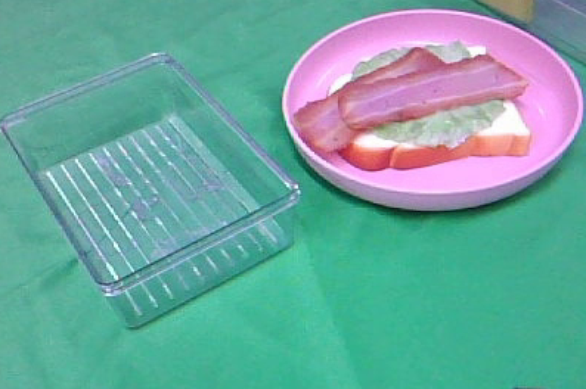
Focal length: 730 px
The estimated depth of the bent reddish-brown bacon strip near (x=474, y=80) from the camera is 527 millimetres.
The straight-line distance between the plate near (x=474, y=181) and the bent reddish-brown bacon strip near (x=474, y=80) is 80 millimetres.
